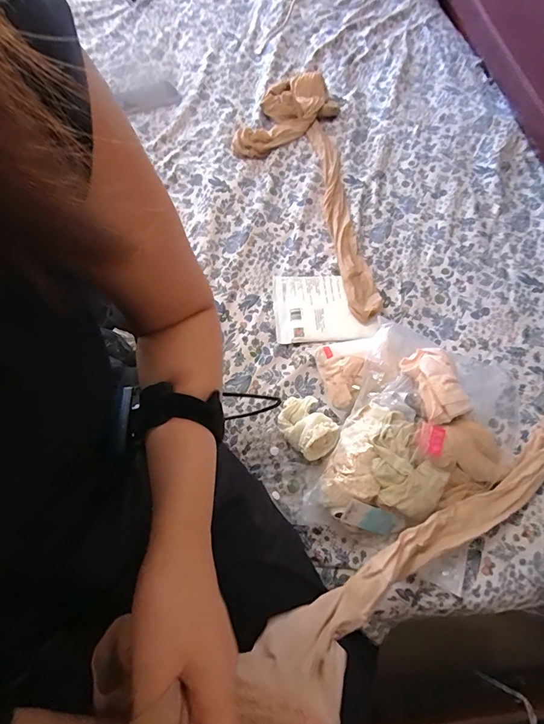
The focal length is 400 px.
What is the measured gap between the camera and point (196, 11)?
118.6cm

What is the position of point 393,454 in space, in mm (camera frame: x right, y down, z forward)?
(153, 116, 502)

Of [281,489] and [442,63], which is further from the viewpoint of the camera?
[442,63]

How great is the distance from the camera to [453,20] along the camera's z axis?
3.961 feet

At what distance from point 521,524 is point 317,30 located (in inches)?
52.60

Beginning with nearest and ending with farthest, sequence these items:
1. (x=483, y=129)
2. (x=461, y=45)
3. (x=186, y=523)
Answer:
(x=186, y=523), (x=483, y=129), (x=461, y=45)

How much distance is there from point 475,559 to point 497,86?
111.2cm

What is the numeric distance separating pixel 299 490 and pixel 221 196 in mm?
575

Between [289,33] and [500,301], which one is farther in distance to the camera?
[289,33]

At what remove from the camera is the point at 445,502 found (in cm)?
53.7

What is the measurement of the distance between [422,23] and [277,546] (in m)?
1.44

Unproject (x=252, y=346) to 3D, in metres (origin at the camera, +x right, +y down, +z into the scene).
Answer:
(-0.032, -0.025, 0.645)

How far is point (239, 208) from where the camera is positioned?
778 mm

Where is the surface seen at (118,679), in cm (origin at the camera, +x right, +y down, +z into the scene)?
(-11.1, 22.9, 28.8)

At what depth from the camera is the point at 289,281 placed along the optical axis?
692 mm

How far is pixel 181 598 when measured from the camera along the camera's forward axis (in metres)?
0.24

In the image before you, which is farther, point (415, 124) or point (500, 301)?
point (415, 124)

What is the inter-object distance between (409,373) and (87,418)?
16.38 inches

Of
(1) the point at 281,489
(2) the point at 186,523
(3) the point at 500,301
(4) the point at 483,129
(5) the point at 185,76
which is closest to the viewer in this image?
(2) the point at 186,523

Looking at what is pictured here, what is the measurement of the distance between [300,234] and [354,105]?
1.562ft

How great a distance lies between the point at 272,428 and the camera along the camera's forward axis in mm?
591

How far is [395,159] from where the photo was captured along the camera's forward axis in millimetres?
884

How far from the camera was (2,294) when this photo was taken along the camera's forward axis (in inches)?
15.74
